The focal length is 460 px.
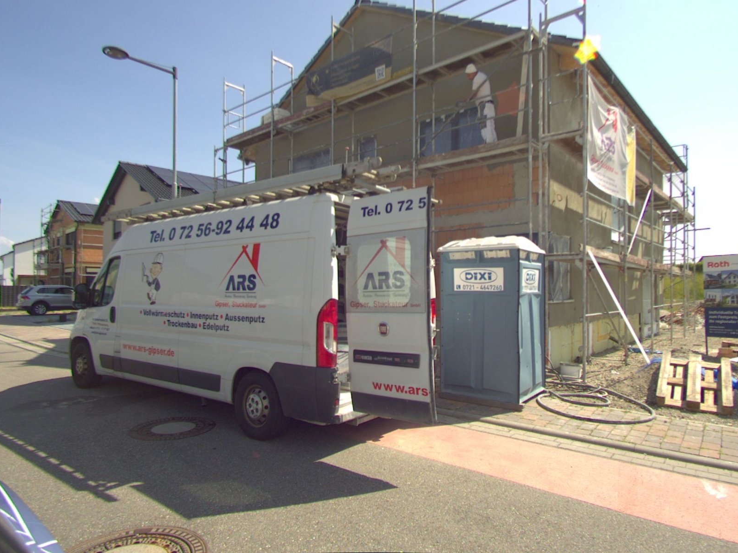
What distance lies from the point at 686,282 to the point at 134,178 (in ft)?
75.9

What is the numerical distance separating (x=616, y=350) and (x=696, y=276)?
25.4 ft

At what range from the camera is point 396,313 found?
375 centimetres

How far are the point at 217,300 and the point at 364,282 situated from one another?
1.85m

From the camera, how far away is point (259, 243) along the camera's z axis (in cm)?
463

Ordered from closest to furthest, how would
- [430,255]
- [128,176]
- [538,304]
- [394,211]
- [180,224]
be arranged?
[430,255], [394,211], [180,224], [538,304], [128,176]

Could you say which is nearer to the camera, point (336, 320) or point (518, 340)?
point (336, 320)

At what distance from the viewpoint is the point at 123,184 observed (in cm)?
2460

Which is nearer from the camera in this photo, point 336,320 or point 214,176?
point 336,320

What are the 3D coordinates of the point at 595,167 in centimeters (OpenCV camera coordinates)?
(478, -223, 961)

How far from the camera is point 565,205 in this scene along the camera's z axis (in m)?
9.43

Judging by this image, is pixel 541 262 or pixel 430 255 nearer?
pixel 430 255

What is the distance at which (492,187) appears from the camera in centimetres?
973

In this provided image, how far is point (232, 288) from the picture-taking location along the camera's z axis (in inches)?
190

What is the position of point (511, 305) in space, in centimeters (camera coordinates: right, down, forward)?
(182, 36, 585)

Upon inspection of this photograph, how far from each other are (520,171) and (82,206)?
120 feet

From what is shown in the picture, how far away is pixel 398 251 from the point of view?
379 centimetres

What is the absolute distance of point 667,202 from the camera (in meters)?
13.2

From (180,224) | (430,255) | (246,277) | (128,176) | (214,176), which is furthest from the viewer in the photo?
(128,176)

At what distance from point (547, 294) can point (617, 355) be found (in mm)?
6031

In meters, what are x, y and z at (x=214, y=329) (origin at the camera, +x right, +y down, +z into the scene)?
(-1.63, 0.54, 4.89)

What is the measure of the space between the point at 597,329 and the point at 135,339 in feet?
32.7

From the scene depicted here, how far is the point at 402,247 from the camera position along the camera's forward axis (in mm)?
3766
